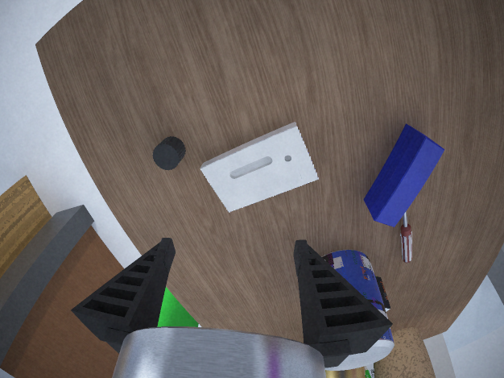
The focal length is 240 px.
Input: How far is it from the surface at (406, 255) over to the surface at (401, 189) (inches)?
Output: 4.5 inches
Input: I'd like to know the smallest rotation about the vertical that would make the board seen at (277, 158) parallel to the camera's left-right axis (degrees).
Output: 27°
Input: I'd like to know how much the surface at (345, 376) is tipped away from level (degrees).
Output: 90°
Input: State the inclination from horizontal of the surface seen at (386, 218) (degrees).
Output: 0°
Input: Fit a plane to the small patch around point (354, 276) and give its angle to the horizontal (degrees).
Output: 90°
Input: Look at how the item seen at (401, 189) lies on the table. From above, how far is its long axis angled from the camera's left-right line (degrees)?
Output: 73°
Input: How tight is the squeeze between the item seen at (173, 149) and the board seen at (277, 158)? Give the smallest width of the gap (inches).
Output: 0.7 inches
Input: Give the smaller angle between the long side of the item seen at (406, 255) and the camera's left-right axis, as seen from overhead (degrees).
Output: 62°
